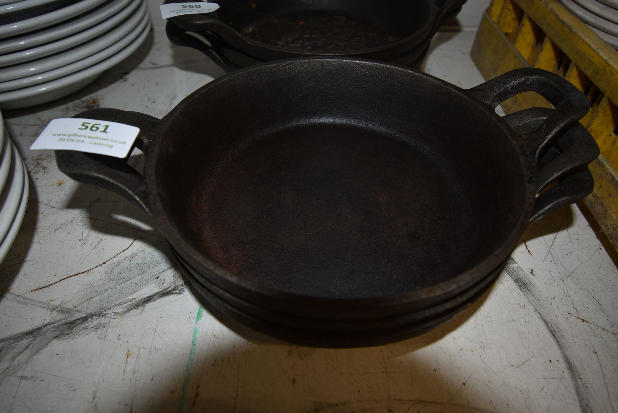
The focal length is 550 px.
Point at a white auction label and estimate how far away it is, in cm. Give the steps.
Location: (87, 136)
Edges: (39, 135), (135, 137)
Size in the image = √((135 - 39)² + (137 - 135)²) = 96 px
Real size ≈ 4.8 cm
Depth = focal length × real size / size in the image = 550 × 4.8 / 96 = 27.5 cm
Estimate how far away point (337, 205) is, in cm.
34.4
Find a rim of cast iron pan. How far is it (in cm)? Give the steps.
Location: (323, 302)
Edges: (144, 184), (530, 215)
Size in the image = √((530 - 144)² + (215 - 184)²) = 387 px
Real size ≈ 17.5 cm
Depth = focal length × real size / size in the image = 550 × 17.5 / 387 = 24.9 cm
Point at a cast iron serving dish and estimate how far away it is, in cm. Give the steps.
Location: (349, 192)
Edges: (71, 177), (590, 177)
Size in the image = 590 - 71 = 519 px
Real size ≈ 31.0 cm
Depth = focal length × real size / size in the image = 550 × 31.0 / 519 = 32.9 cm
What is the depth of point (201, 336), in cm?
31.9
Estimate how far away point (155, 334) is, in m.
0.320
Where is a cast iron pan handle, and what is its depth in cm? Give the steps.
Location: (546, 88)
Edges: (481, 83), (580, 118)
Size in the image = √((580 - 481)² + (118 - 83)²) = 105 px
Real size ≈ 6.0 cm
Depth = focal length × real size / size in the image = 550 × 6.0 / 105 = 31.4 cm
